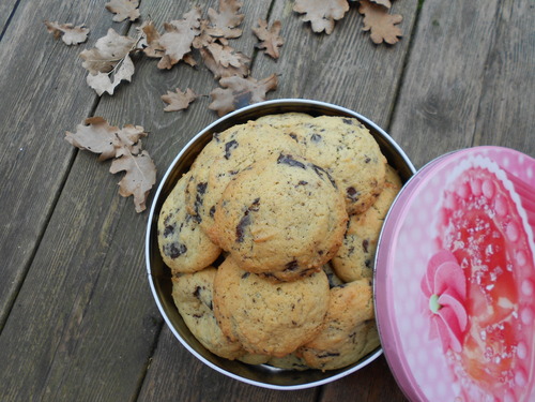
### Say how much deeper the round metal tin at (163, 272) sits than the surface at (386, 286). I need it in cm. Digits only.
6.8

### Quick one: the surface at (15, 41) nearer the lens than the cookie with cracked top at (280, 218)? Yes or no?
No.

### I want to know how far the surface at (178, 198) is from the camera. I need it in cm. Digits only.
47.3

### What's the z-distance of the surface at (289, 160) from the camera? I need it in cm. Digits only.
42.0

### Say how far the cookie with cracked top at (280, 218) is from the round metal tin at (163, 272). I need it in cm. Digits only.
12.1

